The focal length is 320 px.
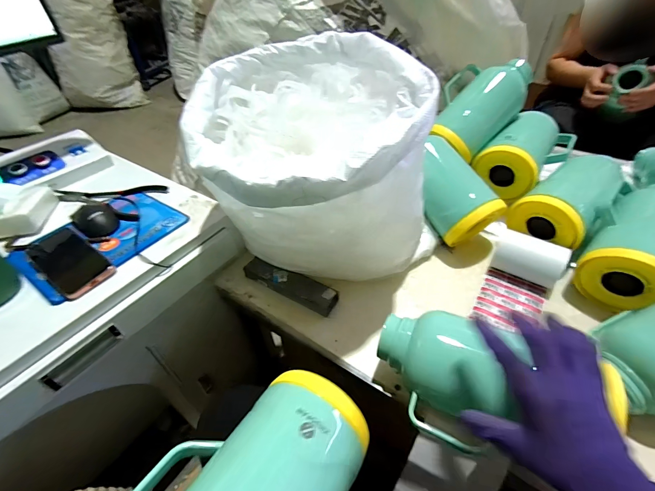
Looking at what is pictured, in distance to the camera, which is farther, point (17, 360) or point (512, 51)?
point (512, 51)

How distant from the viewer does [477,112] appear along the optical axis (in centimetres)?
72.6

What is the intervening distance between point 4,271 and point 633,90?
1.478 metres

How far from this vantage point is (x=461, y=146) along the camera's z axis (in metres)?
0.679

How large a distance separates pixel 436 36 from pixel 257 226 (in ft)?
1.978

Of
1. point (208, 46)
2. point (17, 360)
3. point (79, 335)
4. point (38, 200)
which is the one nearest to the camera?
point (17, 360)

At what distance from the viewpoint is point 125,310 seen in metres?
0.516

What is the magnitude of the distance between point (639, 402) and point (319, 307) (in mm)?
450

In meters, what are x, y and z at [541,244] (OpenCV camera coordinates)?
(0.399, -0.002, 0.598)

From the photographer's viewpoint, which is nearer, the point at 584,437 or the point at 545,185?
the point at 584,437

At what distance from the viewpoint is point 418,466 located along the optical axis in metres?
0.448

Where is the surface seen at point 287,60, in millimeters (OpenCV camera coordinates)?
(-71, -328, 567)

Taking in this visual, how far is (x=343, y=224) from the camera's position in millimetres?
465

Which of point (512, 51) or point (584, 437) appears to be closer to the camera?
point (584, 437)

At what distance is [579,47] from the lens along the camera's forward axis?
3.524 feet

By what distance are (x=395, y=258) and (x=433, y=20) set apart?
0.534m

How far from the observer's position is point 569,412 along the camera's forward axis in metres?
0.279

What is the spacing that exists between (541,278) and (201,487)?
60.9 centimetres

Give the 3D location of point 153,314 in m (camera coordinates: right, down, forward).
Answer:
(-0.307, 0.122, 0.565)

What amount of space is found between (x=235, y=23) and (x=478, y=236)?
76.6cm

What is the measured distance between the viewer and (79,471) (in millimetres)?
736

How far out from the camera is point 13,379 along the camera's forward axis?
420mm

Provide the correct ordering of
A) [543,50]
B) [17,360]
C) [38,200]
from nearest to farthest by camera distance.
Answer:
[17,360]
[38,200]
[543,50]
